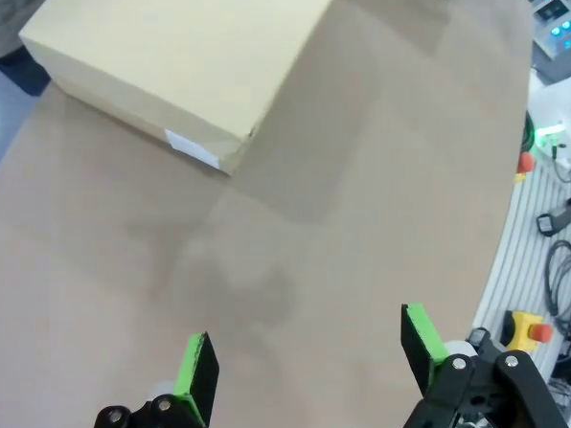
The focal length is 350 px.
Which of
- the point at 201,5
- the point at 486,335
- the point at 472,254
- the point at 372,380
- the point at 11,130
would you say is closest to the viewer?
the point at 201,5

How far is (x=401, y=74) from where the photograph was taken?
0.417 m

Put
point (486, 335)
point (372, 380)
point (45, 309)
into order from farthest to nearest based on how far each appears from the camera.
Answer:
point (486, 335) → point (372, 380) → point (45, 309)

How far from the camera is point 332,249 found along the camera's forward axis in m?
0.368

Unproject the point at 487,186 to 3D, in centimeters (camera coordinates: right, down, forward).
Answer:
(28.6, -4.0, 43.6)

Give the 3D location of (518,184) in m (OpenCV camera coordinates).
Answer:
(0.500, -0.064, 0.629)

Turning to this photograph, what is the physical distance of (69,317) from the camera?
0.292 metres

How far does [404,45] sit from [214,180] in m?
0.321

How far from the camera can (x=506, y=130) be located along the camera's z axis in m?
0.461

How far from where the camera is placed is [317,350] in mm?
352

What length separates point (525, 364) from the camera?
8.0 cm

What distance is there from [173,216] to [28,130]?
19.6cm

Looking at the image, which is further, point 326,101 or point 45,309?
point 326,101

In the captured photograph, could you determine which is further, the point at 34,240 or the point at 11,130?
the point at 11,130

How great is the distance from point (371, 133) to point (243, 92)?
20.6 cm

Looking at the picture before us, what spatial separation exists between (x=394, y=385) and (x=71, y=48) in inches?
18.50

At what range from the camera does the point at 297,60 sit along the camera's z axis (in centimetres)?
38.0

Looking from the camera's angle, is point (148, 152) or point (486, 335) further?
point (486, 335)

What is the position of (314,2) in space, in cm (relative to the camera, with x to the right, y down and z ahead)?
(2.5, -18.0, 25.9)

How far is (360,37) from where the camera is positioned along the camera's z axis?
0.407m

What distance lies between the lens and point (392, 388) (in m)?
0.370

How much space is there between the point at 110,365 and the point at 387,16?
553 mm

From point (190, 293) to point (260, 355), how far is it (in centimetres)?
9.6
